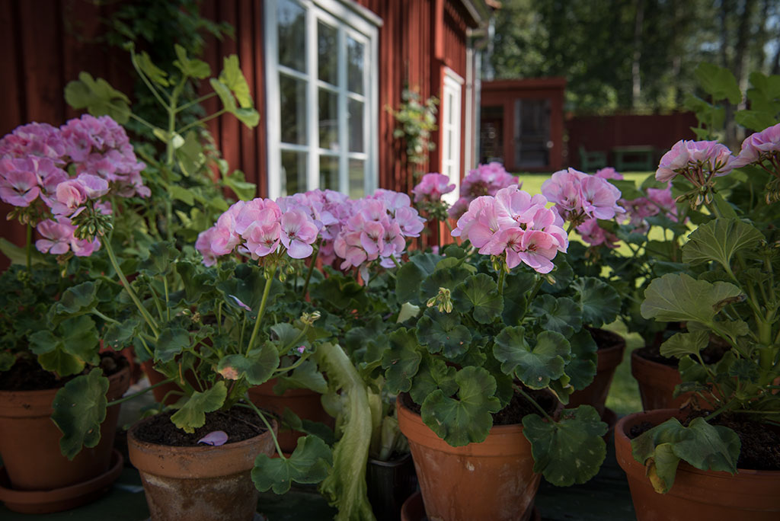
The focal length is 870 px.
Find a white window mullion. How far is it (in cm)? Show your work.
Location: (313, 103)
Opposite edges: (311, 9), (313, 189)
Size in pixels = √((313 − 311)² + (189 − 9)²) = 180 px
Physical size ≈ 71.9 cm
Depth = focal length × physical size / size in pixels = 870 × 71.9 / 180 = 347.5 cm
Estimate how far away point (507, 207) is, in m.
1.516
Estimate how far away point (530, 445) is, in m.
1.586
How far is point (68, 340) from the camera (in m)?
1.767
